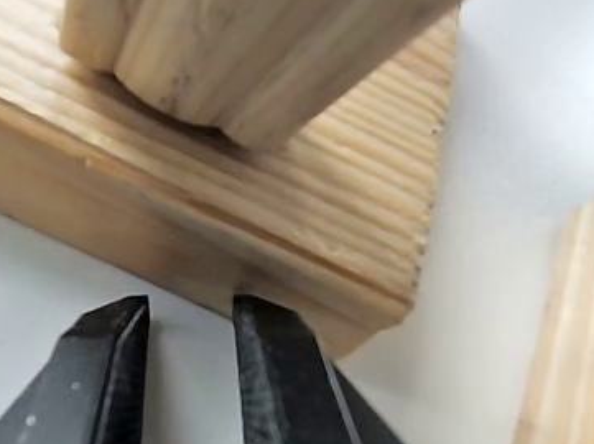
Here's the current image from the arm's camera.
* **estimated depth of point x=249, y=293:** 0.091 m.
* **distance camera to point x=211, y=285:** 0.091 m.
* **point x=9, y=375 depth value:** 0.077 m.
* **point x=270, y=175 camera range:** 0.088 m.
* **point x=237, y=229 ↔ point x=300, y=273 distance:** 0.013 m.
